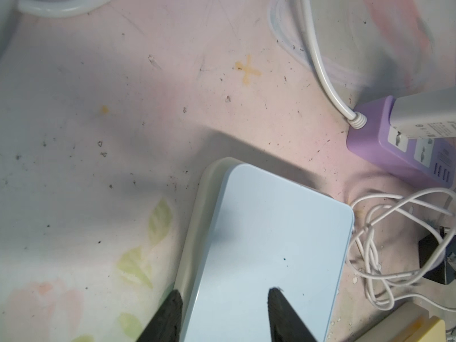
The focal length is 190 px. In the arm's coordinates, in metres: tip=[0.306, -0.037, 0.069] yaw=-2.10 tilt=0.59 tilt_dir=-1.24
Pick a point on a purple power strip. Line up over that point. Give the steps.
Purple power strip: pixel (430, 173)
Going straight down, the gripper lands at: (210, 272)
Error right in the image ≈ 0.260 m
Error up in the image ≈ 0.056 m
Image right, in the arm's axes = (cos(yaw), sin(yaw)) = (cos(-2.10), sin(-2.10)) = (-0.505, -0.863)
Image up, in the arm's axes = (-sin(yaw), cos(yaw)) = (0.863, -0.505)
Move = error right * image right + error up * image up = 0.260 * (-0.505, -0.863) + 0.056 * (0.863, -0.505) = (-0.083, -0.253) m
Target = tip + move = (0.306, -0.037) + (-0.083, -0.253) = (0.223, -0.290) m
Length of the move = sqrt((-0.083)^2 + (-0.253)^2) = 0.266 m
Lined up before moving (within 0.02 m)? 0.266 >= 0.02, so no
